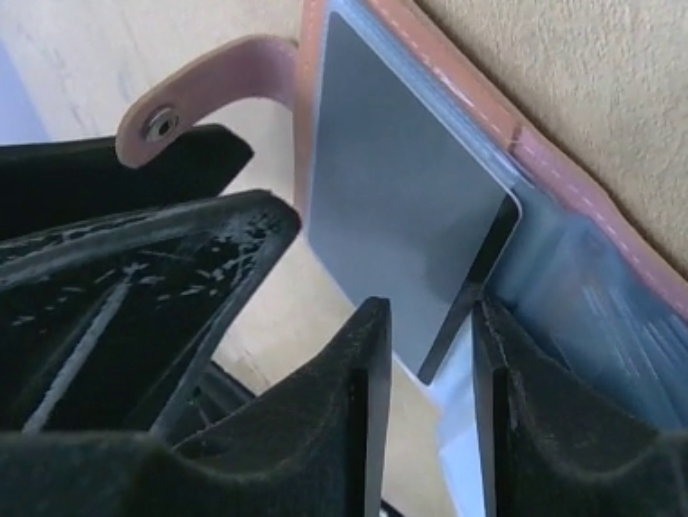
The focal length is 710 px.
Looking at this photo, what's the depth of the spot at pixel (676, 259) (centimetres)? 10.0cm
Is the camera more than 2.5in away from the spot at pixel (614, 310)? Yes
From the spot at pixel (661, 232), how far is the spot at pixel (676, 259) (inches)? 0.2in
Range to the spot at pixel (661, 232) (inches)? 3.9in
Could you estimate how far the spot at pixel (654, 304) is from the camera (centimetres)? 10.2cm
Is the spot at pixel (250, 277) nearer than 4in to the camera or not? No
